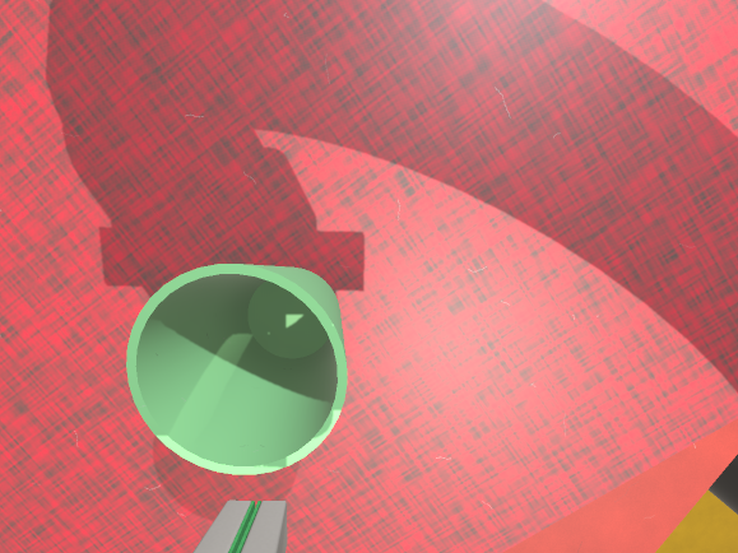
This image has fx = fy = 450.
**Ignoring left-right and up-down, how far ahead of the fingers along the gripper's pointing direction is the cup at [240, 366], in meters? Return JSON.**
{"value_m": 0.080}

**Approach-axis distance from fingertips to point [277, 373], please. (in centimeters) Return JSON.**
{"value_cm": 8.8}

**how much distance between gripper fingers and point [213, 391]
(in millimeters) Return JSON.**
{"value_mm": 66}

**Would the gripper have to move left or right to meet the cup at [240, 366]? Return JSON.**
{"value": "left"}

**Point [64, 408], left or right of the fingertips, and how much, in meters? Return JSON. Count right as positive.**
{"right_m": -0.129}

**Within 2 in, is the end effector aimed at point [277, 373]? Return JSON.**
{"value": true}

